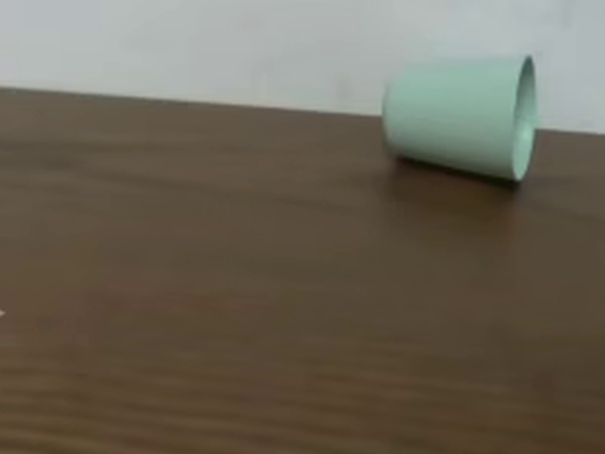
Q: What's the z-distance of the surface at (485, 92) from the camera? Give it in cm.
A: 50.5 cm
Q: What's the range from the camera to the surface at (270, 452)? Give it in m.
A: 0.337 m
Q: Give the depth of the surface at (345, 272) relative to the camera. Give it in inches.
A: 17.5 in
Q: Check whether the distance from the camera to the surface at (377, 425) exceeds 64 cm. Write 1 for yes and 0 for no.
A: 0
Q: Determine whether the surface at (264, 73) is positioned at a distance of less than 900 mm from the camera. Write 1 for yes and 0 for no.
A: 1
